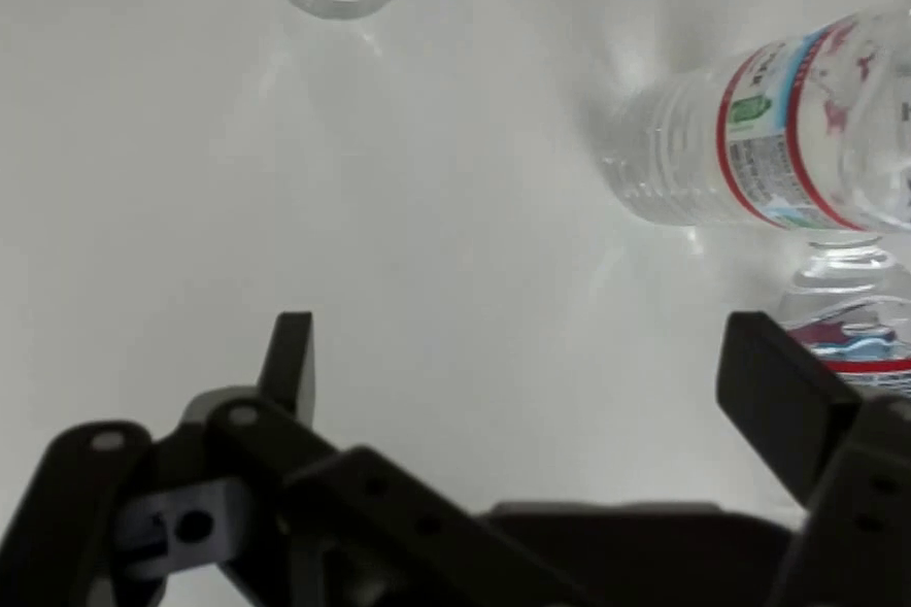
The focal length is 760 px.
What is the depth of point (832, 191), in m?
0.210
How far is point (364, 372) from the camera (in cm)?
33.9
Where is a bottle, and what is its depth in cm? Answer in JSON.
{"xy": [852, 129], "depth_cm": 19.6}
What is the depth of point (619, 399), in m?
0.354
